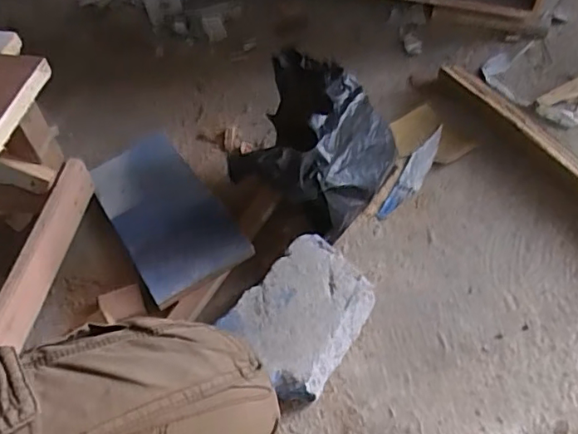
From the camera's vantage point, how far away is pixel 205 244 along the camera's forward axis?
2.424 feet

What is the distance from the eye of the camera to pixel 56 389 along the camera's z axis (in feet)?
1.25

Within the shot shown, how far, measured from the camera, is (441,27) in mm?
1022

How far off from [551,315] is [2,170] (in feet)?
2.25

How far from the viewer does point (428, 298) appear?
702 millimetres

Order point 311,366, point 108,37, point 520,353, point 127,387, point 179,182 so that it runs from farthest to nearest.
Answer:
point 108,37 > point 179,182 > point 520,353 > point 311,366 > point 127,387

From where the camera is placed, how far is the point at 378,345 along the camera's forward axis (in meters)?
0.66

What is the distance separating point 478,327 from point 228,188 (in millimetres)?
375

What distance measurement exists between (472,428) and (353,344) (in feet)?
0.51

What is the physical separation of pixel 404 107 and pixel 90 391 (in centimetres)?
68.8

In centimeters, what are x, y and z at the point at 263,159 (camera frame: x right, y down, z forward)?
(-2.9, -6.6, 63.8)

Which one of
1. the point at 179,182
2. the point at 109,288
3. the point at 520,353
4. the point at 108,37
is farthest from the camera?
the point at 108,37

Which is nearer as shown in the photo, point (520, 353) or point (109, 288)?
point (520, 353)

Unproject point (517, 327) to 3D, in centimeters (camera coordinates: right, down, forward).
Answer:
(27.4, 13.2, 67.1)

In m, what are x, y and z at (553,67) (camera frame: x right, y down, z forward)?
(0.436, -0.246, 0.923)

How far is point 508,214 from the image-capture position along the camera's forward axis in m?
0.77

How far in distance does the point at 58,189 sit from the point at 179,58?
0.40 m

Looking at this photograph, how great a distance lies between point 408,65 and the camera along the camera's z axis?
0.99 meters

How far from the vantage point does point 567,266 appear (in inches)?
28.24

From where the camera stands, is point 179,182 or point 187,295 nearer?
point 187,295

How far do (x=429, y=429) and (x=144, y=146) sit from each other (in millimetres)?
563

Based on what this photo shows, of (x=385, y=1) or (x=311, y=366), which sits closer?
(x=311, y=366)

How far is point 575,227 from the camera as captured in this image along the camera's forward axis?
2.445ft
